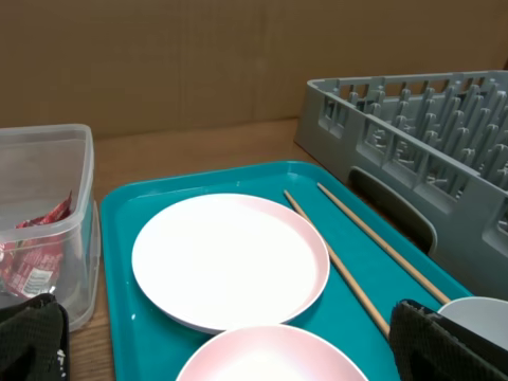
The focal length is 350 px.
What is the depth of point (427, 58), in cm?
72.1
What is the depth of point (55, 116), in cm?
55.0
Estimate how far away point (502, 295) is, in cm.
30.1
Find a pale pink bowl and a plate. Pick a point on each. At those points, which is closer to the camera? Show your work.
Pale pink bowl: at (265, 352), depth: about 22.8 cm
Plate: at (232, 262), depth: about 34.0 cm
Depths: 22.8 < 34.0
Answer: pale pink bowl
